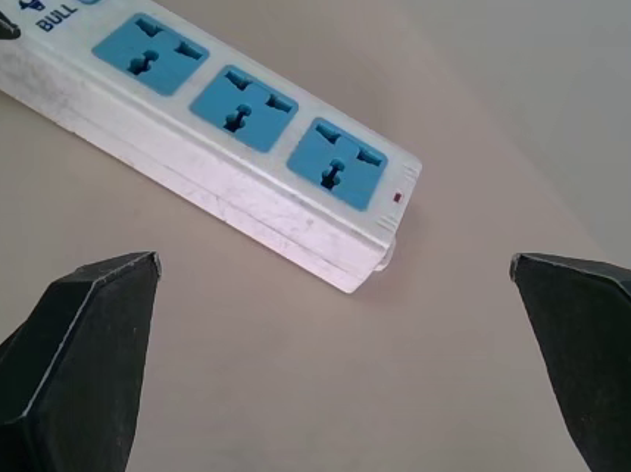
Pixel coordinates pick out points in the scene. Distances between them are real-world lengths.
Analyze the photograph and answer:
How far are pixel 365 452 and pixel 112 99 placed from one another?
0.160m

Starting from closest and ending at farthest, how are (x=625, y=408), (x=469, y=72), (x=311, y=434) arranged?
(x=625, y=408)
(x=311, y=434)
(x=469, y=72)

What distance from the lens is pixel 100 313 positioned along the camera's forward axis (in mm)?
74

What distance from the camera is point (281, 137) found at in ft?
0.759

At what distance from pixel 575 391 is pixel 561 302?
0.043ft

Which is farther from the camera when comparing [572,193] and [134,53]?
[572,193]

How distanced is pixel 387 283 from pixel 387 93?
0.406 ft

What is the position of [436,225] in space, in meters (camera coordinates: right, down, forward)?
(0.060, -0.005, 0.292)

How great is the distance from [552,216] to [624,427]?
0.273 meters

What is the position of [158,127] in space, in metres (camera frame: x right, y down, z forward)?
(-0.059, -0.041, 0.215)

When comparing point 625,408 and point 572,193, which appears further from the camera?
point 572,193

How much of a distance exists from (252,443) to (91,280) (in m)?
0.139

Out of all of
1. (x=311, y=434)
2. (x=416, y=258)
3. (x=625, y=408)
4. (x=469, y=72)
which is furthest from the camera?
(x=469, y=72)

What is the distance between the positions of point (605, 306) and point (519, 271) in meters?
0.028

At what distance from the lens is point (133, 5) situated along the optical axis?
0.779 ft

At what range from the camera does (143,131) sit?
0.219 metres

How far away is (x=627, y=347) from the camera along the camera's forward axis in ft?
0.244

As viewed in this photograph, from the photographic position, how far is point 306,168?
22.8 cm

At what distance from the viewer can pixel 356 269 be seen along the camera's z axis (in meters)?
0.235

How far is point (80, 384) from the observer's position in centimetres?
6.7

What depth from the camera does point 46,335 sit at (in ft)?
0.218

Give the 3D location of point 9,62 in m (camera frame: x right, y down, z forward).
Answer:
(-0.118, -0.067, 0.215)
